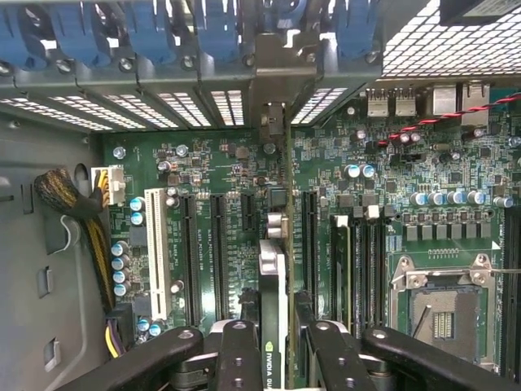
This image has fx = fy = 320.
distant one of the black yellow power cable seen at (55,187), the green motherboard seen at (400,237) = green motherboard
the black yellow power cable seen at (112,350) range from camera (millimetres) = 188
